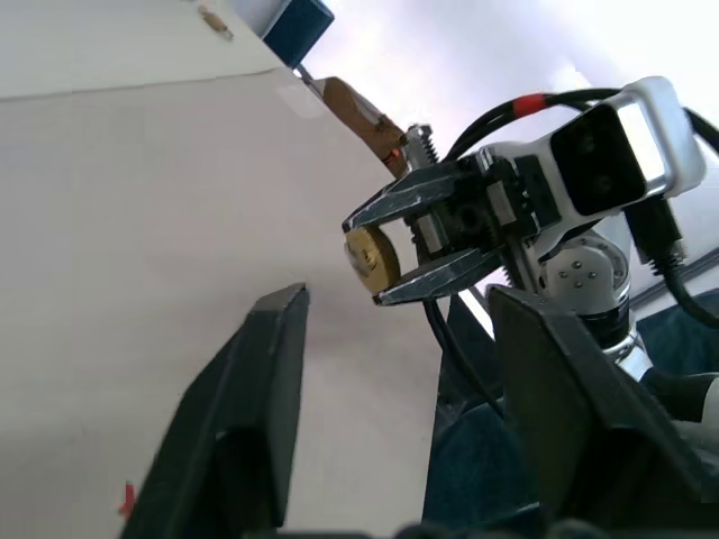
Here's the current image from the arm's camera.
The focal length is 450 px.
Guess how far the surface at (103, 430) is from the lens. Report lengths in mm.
199

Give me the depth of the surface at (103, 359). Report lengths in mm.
218

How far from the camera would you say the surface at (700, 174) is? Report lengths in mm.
166

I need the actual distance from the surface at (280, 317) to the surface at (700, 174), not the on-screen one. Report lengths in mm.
173

